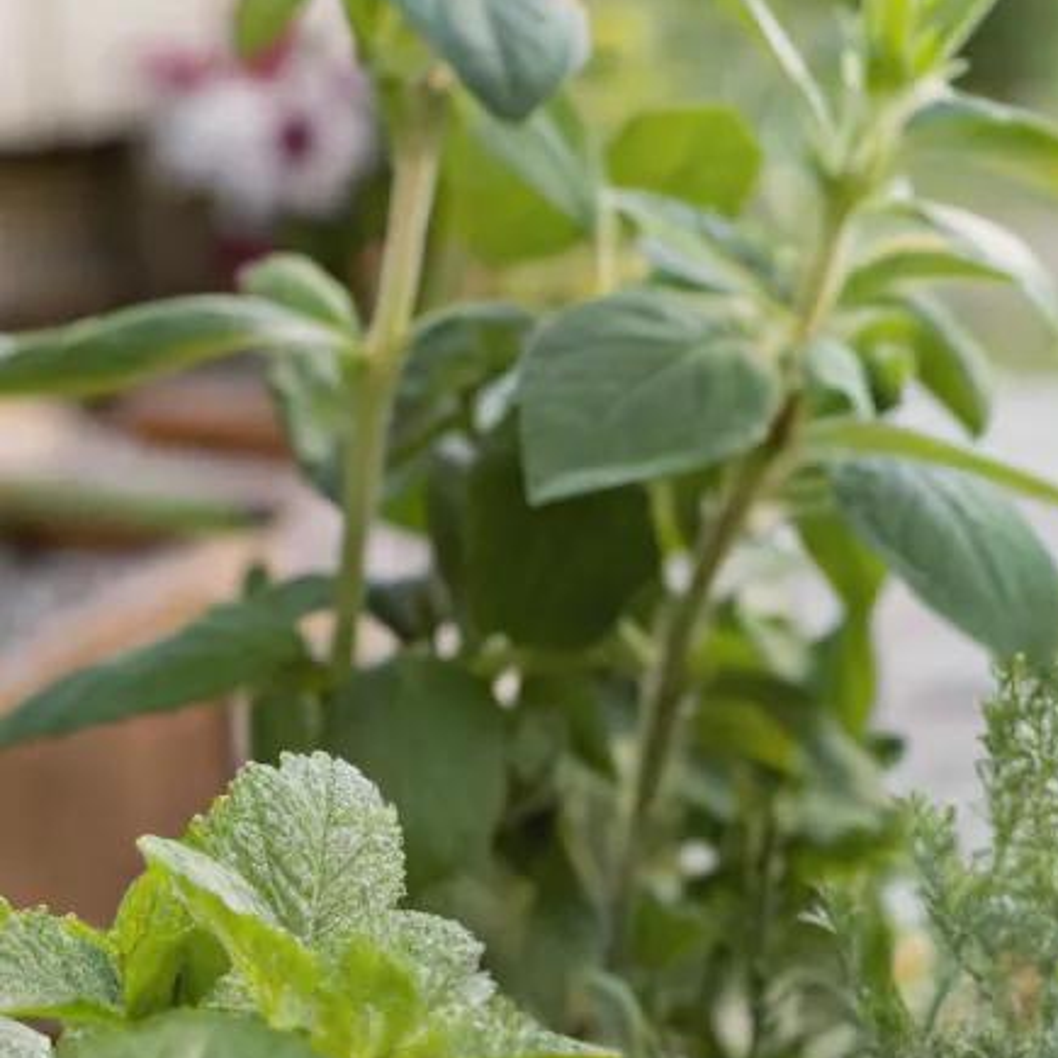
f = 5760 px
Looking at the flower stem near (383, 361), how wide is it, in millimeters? The breadth of the flower stem near (383, 361) is about 10 millimeters.
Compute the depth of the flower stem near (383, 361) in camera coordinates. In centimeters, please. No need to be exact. In this image, the depth of the flower stem near (383, 361) is roughly 161 centimeters.
